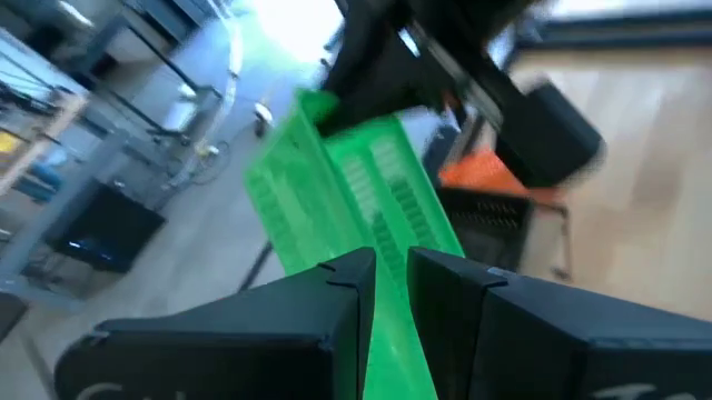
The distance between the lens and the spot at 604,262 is 0.464 m.
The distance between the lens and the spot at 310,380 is 0.035 m.
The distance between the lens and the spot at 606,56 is 0.628 m.
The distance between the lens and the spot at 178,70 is 3.375 m.
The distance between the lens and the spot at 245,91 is 2.978 m.
